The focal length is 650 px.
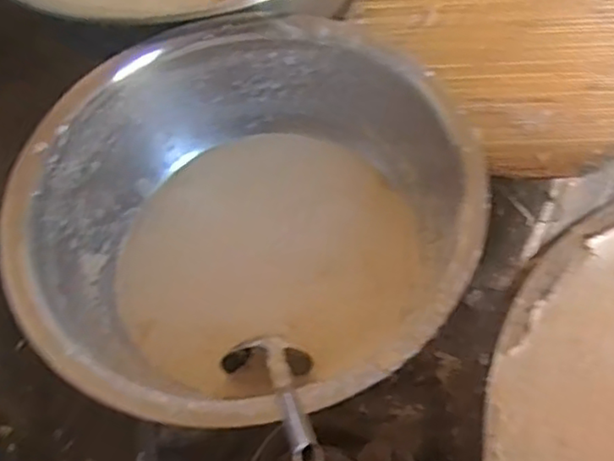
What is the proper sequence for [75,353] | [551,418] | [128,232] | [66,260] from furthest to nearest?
[128,232]
[66,260]
[75,353]
[551,418]

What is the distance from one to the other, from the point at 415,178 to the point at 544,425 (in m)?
0.42

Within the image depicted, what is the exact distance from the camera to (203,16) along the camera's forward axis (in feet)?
2.99

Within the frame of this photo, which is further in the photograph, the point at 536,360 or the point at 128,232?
the point at 128,232

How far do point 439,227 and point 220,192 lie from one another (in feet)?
1.11

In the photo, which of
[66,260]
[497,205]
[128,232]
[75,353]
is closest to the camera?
[75,353]

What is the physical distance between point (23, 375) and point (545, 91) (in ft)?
3.90

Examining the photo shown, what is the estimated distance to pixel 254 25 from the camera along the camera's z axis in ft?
3.06

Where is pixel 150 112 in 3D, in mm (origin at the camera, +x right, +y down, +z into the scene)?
(-221, -169, 936)

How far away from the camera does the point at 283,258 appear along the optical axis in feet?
3.18

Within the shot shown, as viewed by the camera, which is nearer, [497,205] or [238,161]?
[238,161]

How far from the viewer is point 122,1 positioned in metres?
1.02

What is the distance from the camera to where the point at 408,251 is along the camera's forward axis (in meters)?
0.89

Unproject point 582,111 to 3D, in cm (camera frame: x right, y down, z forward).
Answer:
(44.8, -19.4, 100.9)

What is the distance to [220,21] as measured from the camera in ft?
3.01

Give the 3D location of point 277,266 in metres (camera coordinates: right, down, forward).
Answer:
(-0.041, 0.051, 0.964)

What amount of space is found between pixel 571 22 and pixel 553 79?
0.16 m

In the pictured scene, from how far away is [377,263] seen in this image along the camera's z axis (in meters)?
0.91

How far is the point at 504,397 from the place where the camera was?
0.58 metres

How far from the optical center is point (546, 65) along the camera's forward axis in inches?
42.65

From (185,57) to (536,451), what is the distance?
0.67m

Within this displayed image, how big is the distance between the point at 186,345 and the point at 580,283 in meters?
0.51

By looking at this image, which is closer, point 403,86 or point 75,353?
point 75,353
